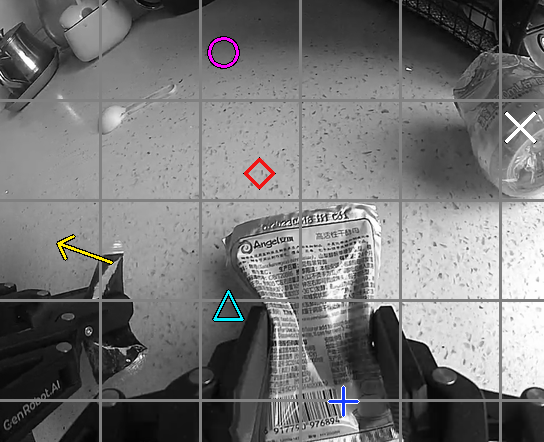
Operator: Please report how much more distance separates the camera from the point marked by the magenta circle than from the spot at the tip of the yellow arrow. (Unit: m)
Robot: The depth of the point marked by the magenta circle minus the depth of the spot at the tip of the yellow arrow comes out to 0.039 m.
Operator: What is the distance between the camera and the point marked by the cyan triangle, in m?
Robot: The depth of the point marked by the cyan triangle is 0.181 m.
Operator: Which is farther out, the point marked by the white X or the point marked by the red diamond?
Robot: From the camera's viewpoint, the farther of the point marked by the white X and the point marked by the red diamond is the point marked by the red diamond.
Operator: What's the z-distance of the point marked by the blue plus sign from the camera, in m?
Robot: Measured from the camera, the point marked by the blue plus sign is 0.099 m away.
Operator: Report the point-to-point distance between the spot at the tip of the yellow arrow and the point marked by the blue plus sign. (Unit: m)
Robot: A string stretched from the spot at the tip of the yellow arrow to the point marked by the blue plus sign would measure 0.270 m.
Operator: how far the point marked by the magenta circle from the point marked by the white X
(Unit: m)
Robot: The real-world distance between the point marked by the magenta circle and the point marked by the white X is approximately 0.270 m.
